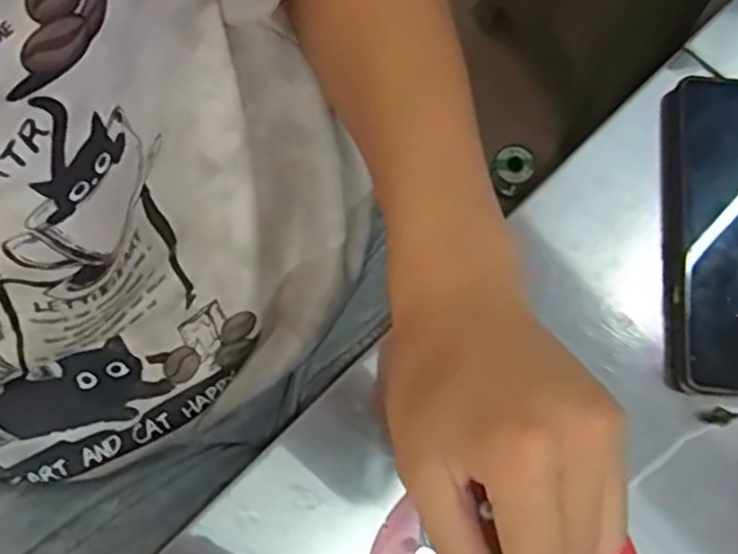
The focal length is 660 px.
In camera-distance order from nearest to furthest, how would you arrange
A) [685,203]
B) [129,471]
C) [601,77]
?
[685,203] → [129,471] → [601,77]

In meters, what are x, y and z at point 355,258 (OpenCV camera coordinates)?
(-0.008, -0.012, 0.433)

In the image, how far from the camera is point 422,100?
30.6 cm

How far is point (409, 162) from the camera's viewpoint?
0.290 m

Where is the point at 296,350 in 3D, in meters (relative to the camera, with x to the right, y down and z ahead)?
(-0.045, 0.046, 0.421)

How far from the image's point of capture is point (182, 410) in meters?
0.390

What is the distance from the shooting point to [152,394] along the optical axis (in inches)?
15.36

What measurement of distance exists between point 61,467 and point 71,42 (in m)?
0.260

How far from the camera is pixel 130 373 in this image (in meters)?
0.387

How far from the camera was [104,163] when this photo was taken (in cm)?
27.0

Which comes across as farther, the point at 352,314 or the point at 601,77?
the point at 601,77

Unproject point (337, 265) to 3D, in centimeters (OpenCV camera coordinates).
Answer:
(-1.9, -0.7, 41.8)

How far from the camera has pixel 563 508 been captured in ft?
0.700

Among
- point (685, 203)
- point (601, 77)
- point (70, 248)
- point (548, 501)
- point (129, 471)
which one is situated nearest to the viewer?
point (548, 501)

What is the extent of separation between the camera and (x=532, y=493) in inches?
8.36

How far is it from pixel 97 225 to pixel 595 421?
0.701ft

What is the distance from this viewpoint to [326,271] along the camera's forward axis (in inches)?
16.30

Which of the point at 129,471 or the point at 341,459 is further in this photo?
the point at 341,459

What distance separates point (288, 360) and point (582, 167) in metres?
0.211

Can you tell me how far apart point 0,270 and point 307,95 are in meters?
0.193

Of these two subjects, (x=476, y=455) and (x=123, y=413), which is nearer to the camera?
(x=476, y=455)

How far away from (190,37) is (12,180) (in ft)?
0.396

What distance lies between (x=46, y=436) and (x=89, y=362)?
0.054 meters
